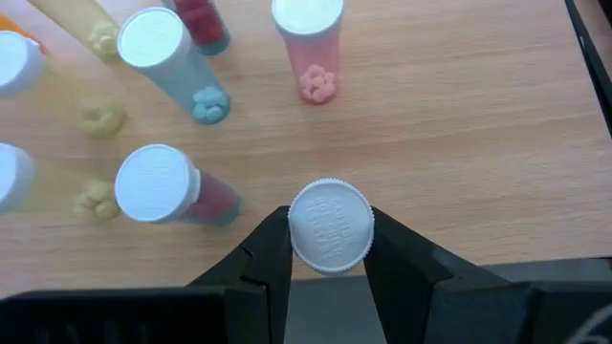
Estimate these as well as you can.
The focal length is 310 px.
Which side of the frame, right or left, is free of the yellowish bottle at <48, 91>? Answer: right
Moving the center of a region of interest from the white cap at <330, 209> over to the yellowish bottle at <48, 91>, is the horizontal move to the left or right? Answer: left
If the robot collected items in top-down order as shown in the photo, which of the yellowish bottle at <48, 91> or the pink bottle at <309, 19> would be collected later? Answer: the yellowish bottle
